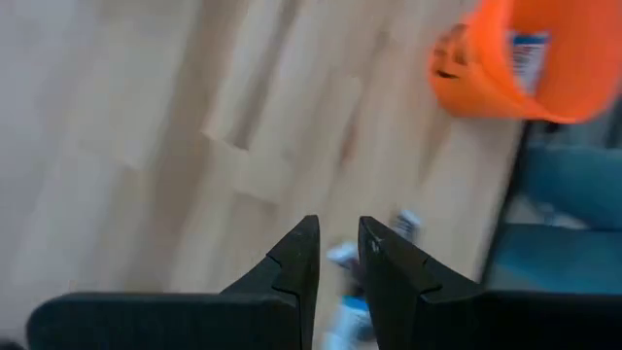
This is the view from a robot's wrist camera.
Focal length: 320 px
(1) Could you tell me how far apart point column 409, row 56 and point column 207, row 229 really are?
Solution: about 284 mm
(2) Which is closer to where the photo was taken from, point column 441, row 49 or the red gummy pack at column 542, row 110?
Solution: not in the image
(3) Give the pixel coordinates of a pale wooden table.
Solution: column 166, row 126
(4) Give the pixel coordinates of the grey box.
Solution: grey box not visible
(5) What distance separates point column 198, row 173 from the camera?
Solution: about 294 mm
